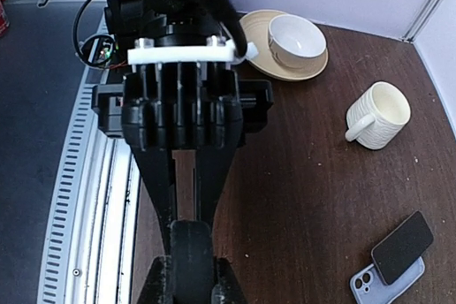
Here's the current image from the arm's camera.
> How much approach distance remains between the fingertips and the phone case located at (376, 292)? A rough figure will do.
Roughly 14 centimeters ahead of the tips.
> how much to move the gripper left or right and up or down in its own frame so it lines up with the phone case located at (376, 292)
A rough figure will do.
Move 28 centimeters right and 30 centimeters down.
